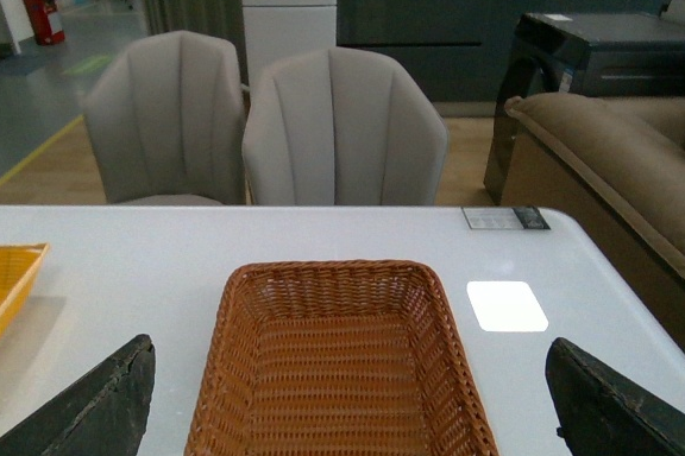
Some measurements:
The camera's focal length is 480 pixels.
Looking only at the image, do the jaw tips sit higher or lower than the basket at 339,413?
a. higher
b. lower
a
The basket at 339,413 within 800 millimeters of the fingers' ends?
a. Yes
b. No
a
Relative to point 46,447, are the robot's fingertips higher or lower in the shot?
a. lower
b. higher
b
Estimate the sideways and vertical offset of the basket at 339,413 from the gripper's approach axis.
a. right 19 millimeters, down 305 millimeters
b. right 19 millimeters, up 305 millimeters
a
